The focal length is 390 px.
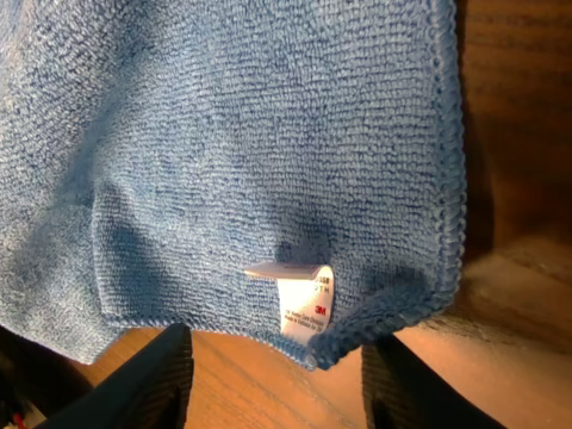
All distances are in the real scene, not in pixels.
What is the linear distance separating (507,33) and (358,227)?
49 mm

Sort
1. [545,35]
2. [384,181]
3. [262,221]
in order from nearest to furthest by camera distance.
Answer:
[545,35] < [384,181] < [262,221]

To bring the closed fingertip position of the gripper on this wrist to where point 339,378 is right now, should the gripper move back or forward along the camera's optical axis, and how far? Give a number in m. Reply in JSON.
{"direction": "forward", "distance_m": 0.032}

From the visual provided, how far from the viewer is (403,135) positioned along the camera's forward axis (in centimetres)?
8.3

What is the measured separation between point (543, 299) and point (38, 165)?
15.7 centimetres

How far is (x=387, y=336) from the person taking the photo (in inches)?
3.39

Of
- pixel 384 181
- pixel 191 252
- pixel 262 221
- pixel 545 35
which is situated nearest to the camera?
pixel 545 35

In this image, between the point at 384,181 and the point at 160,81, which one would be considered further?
the point at 160,81

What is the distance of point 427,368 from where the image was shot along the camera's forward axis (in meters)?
0.071

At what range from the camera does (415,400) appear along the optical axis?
63mm

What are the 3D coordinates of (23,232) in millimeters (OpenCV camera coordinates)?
(-107, 7, 153)

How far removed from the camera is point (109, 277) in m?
0.147

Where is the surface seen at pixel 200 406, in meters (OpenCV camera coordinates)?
(-0.042, 0.095, 0.189)

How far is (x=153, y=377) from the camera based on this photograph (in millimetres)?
65

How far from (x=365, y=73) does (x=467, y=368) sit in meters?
0.077

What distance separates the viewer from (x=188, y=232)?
13.1 centimetres

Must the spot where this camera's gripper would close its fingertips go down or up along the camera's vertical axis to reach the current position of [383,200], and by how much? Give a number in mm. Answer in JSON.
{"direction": "up", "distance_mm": 38}

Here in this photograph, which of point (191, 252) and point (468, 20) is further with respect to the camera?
point (191, 252)

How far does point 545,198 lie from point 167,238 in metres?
0.113

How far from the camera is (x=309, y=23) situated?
0.087 meters

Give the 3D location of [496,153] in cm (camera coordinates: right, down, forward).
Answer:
(4.2, -1.2, 7.8)

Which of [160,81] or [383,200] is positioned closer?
[383,200]

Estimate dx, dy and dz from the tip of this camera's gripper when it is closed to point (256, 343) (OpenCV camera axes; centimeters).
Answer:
(-0.8, 1.4, 4.9)

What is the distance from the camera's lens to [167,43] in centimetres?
10.9

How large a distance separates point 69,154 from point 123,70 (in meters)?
0.039

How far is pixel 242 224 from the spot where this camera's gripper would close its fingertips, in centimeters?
3.9

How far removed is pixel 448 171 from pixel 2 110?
13.8 cm
